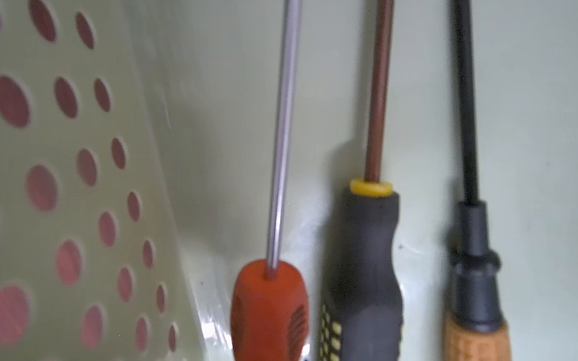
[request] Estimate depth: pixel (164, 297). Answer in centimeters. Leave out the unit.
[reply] 10.7
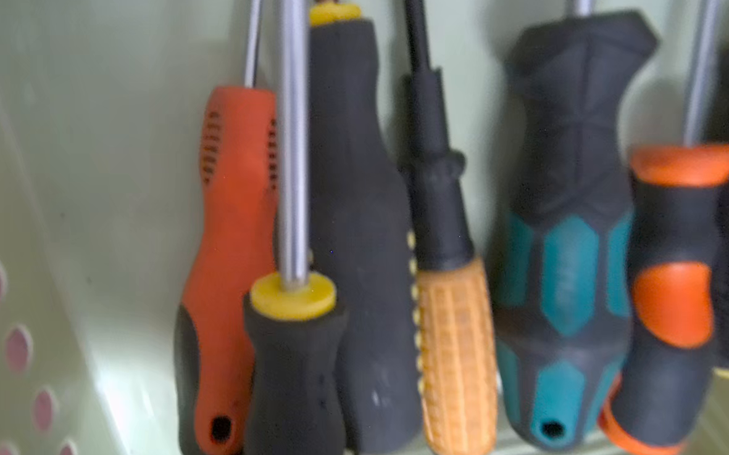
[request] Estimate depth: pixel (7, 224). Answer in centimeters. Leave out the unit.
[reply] 8.1
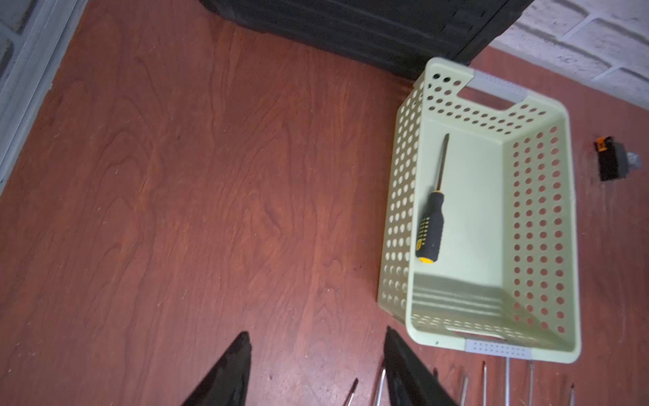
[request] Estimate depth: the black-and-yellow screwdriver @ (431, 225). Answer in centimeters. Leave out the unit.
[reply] 30.2
